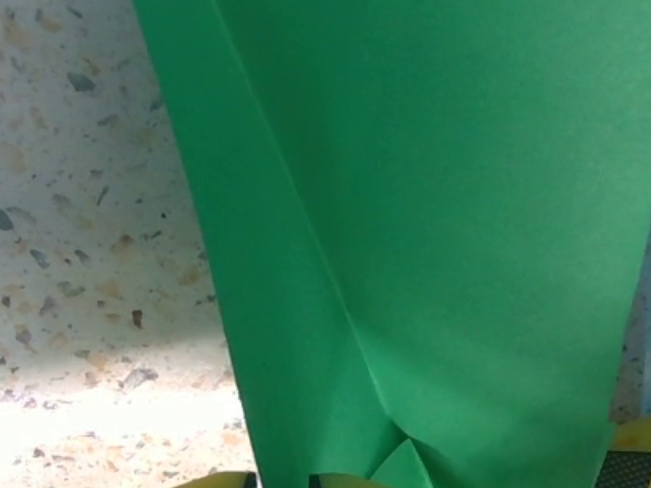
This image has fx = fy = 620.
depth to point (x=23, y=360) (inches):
4
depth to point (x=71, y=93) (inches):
4
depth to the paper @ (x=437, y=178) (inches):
4
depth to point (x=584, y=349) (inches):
4
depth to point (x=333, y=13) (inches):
4
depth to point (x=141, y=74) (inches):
4
